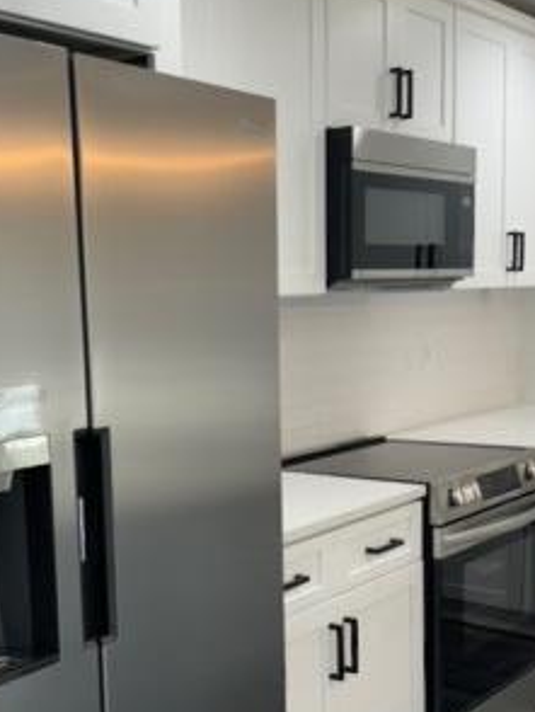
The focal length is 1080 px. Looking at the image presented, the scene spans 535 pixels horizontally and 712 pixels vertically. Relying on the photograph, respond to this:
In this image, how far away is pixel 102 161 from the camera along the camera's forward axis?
167 cm

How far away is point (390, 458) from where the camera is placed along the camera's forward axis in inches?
138

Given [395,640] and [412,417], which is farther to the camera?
[412,417]

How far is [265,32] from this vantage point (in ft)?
9.45

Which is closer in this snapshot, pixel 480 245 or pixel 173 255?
pixel 173 255

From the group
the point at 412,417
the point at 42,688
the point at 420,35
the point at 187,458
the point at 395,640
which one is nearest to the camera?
the point at 42,688

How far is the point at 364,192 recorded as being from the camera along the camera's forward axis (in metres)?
3.16

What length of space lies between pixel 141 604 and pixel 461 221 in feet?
7.52

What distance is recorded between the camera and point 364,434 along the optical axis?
12.8ft

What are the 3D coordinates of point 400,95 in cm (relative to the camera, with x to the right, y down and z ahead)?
(40, -78, 341)

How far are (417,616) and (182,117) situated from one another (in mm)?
1755

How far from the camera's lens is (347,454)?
3670 mm

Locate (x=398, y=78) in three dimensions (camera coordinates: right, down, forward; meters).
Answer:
(0.39, -0.83, 3.40)

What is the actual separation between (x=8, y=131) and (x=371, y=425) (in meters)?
2.61

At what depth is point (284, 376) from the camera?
3.52 meters

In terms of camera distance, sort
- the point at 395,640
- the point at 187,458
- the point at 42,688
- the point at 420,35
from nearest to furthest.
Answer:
the point at 42,688, the point at 187,458, the point at 395,640, the point at 420,35

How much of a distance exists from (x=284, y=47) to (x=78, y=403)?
1636 millimetres

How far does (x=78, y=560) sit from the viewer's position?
63.7 inches

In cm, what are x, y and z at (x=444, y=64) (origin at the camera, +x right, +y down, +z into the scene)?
(57, -94, 368)

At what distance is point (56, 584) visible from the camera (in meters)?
1.57

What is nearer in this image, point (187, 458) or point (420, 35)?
point (187, 458)

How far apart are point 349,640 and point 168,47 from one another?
1494mm

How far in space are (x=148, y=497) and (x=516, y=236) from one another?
278cm
